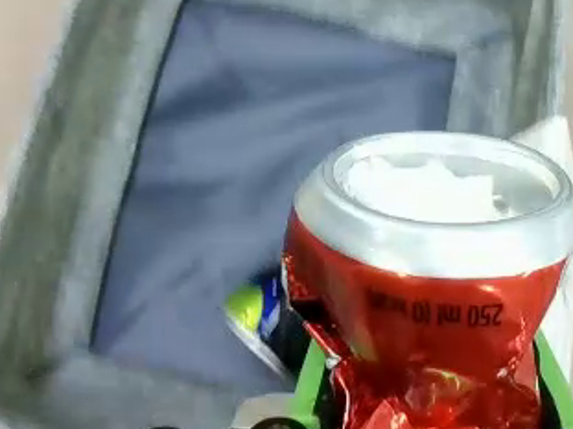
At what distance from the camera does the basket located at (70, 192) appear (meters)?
about 0.317 m
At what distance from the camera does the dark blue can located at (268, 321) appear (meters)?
about 0.291 m
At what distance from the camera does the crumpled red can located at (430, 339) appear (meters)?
about 0.112 m
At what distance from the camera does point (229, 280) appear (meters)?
about 0.346 m
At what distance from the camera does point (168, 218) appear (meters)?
about 0.354 m
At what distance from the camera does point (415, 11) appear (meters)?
about 0.369 m
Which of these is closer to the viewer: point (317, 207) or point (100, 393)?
point (317, 207)
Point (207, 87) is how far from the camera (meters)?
about 0.371 m
